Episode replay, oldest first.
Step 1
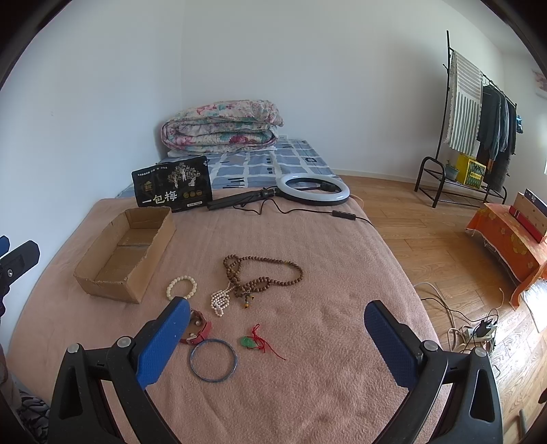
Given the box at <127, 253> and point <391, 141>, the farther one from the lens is point <391, 141>.
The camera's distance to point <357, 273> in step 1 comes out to 0.397 meters.
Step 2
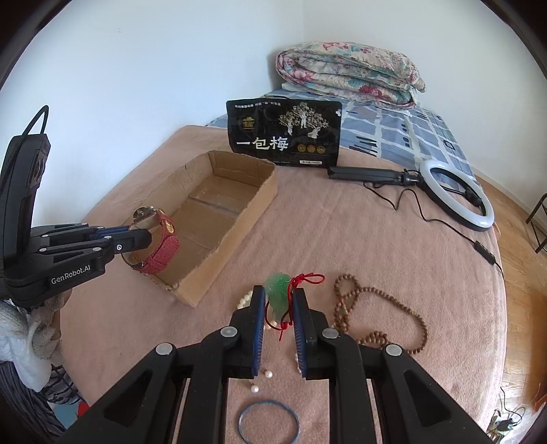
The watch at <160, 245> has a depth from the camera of 0.147 meters.
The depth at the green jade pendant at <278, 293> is 0.117 meters.
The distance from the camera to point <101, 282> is 0.279 meters.
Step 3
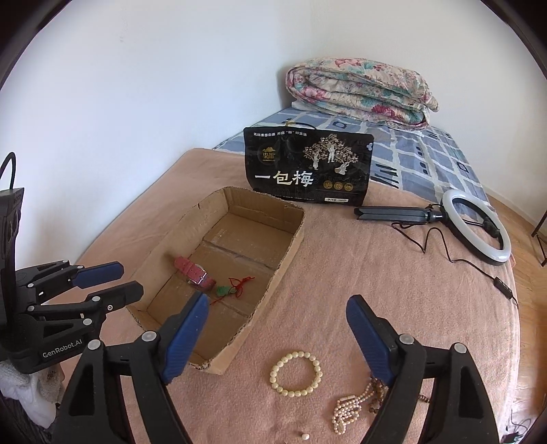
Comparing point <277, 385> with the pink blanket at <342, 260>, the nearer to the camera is point <277, 385>.
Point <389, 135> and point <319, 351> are 0.873 meters apart.
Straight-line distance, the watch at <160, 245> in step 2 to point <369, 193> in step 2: 0.372 meters.
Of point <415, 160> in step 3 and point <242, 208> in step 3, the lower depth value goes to point <242, 208> in step 3.
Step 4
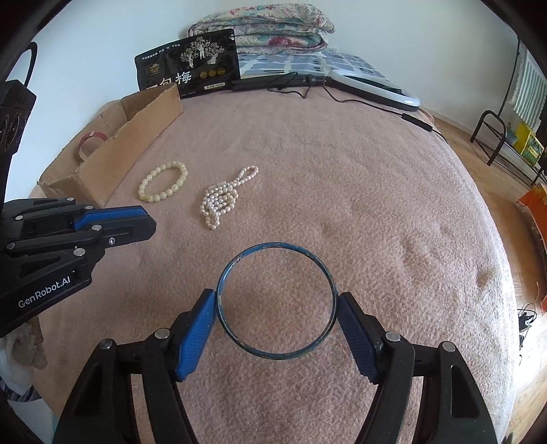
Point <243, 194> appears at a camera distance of 0.193 meters.
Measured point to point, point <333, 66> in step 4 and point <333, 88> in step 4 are 0.434 meters apart.
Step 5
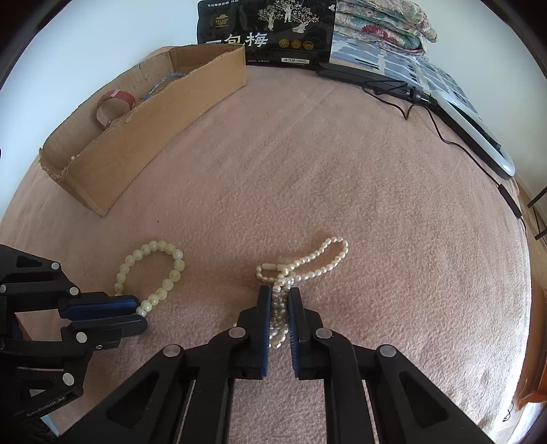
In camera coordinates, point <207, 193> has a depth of 0.152 meters.
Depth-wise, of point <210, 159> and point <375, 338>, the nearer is point <375, 338>.
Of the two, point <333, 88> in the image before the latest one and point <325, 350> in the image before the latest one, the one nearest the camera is point <325, 350> in the image before the latest one.
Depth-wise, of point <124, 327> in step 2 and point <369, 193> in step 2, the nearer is point <124, 327> in step 2.
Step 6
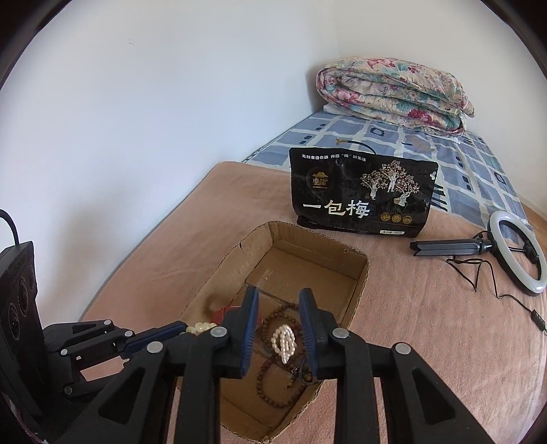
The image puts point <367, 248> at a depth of 0.334 meters.
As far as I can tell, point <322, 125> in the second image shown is 0.365 meters from the camera.
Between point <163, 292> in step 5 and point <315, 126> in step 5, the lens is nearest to point <163, 292> in step 5.
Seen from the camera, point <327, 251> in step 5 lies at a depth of 0.134 meters.
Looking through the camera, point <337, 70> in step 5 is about 0.235 meters away.
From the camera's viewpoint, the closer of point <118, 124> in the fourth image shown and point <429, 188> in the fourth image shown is point <429, 188> in the fourth image shown.
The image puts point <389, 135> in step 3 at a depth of 0.725 meters.
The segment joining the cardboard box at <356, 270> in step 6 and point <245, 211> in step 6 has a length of 0.256 meters.
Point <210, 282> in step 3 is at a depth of 0.293 meters.
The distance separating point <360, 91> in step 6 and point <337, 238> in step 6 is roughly 0.786 meters.
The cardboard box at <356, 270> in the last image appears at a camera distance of 0.280 meters.
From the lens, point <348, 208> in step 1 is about 0.618 meters away.
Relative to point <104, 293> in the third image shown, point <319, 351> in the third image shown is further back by 0.112 meters.
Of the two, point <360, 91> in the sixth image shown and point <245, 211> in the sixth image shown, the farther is point <360, 91> in the sixth image shown.
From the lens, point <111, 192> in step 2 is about 0.434 meters away.
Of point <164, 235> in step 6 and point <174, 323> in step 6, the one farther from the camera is point <164, 235> in step 6.
